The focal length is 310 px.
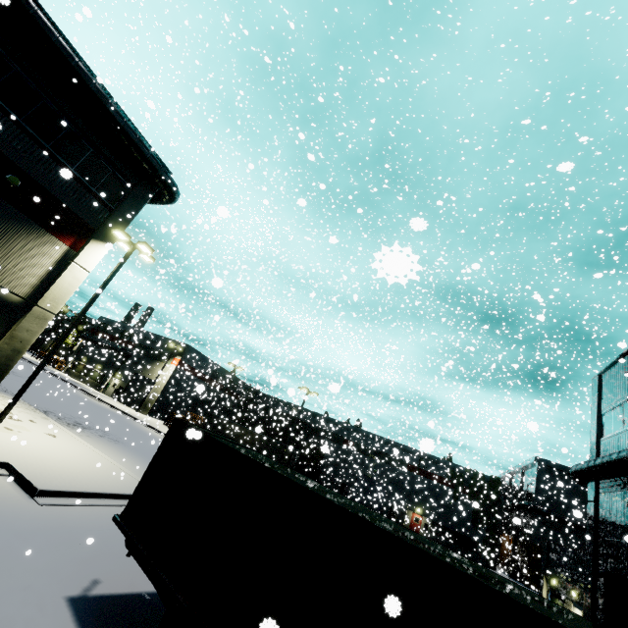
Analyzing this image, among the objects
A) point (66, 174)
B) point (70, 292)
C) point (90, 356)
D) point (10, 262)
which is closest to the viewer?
point (66, 174)

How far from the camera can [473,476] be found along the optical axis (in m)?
45.9

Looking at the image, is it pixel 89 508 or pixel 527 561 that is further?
pixel 527 561

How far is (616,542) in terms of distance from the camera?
575 inches

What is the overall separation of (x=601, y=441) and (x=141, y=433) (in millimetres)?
34093

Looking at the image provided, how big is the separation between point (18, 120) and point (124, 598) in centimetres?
1713

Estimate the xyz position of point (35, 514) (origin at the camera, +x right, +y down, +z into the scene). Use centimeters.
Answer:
(-739, 533, 834)

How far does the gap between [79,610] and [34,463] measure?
722 cm

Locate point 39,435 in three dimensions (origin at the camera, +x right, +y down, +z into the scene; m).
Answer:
(-12.34, 5.45, 14.12)

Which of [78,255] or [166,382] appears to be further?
[166,382]

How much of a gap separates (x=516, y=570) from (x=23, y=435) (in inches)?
2304

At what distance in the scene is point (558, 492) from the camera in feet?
140

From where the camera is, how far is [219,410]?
55.9 metres

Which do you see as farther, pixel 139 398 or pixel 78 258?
pixel 139 398

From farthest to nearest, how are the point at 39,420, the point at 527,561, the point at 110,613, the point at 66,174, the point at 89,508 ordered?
the point at 527,561, the point at 39,420, the point at 89,508, the point at 110,613, the point at 66,174

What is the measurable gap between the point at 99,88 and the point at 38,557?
56.3ft

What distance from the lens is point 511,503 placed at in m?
49.5

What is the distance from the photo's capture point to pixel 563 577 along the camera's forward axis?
63.1ft

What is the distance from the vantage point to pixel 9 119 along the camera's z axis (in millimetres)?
12508

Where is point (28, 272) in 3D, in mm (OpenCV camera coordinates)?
(-12653, -1851, 13938)

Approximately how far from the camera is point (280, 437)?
47.2 metres

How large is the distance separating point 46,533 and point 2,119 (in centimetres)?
1496

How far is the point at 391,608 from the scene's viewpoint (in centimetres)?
279
